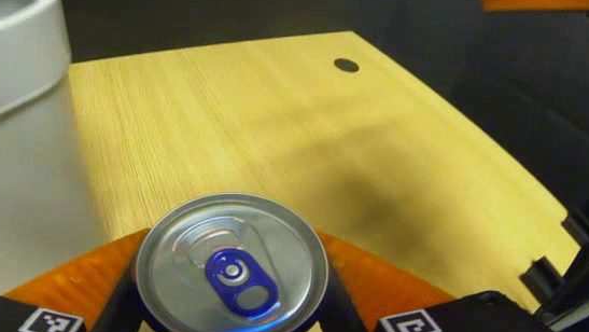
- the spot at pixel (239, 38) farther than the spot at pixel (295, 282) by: 56 centimetres
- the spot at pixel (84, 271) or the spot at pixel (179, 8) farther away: the spot at pixel (179, 8)
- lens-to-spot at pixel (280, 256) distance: 13 centimetres
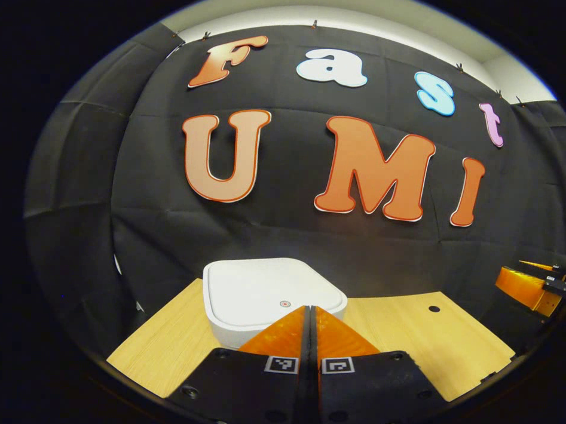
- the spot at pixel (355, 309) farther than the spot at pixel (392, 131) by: 12 centimetres
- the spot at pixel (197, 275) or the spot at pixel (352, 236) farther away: the spot at pixel (197, 275)
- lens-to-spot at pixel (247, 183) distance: 58 centimetres
